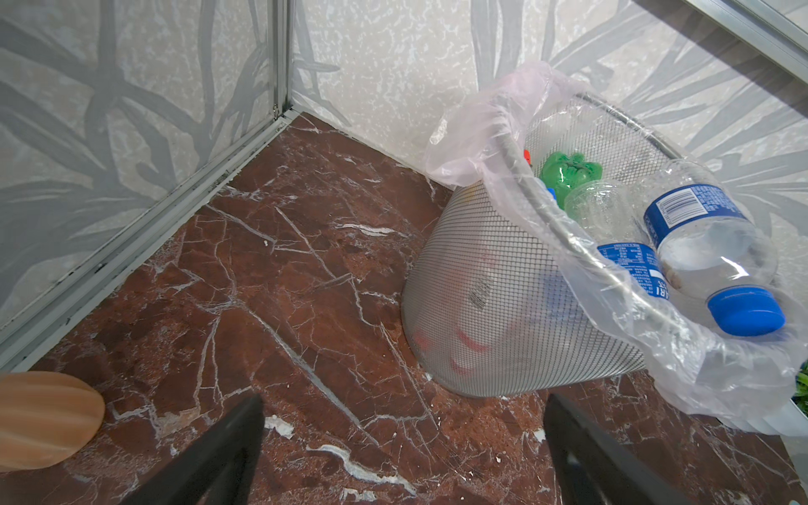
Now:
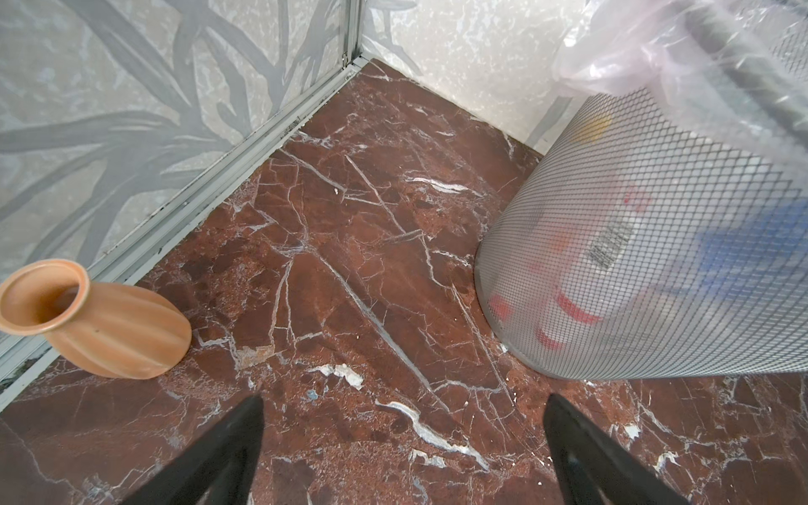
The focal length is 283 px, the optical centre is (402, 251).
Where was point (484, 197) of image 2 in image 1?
[409, 237]
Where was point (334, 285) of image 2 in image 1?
[264, 337]
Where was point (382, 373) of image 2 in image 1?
[313, 418]
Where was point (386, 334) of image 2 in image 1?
[317, 379]
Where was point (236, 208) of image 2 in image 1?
[158, 269]
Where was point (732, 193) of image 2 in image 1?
[535, 260]
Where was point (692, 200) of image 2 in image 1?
[517, 263]
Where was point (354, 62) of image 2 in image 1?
[285, 114]
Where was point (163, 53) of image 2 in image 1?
[72, 125]
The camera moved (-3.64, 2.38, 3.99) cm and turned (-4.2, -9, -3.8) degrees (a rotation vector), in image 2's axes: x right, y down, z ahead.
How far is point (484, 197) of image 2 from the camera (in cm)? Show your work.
In image 1: (409, 237)
Lens distortion: small
Without the rotation = (409, 237) rotated by (4.2, 9, 3.8) degrees = (456, 218)
Parallax in x = 456 − 484 = -28 px
Pixels from centre = 456 − 402 = 54 px
Depth = (focal length × move right − pixels from centre × move ahead) ÷ parallax = (283 × (-3.64) − 54 × 3.99) ÷ (-28) = (-1030.12 − 215.46) ÷ (-28) = -1245.58 ÷ (-28) = 44.5 cm
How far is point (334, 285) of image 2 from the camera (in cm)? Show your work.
In image 1: (264, 337)
Lens distortion: small
Without the rotation = (264, 337) rotated by (4.2, 9, 3.8) degrees = (313, 303)
Parallax in x = 313 − 334 = -21 px
Pixels from centre = 313 − 402 = -89 px
Depth = (focal length × move right − pixels from centre × move ahead) ÷ parallax = (283 × (-3.64) − (-89) × 3.99) ÷ (-21) = (-1030.12 − (-355.11)) ÷ (-21) = -675.01 ÷ (-21) = 32.1 cm
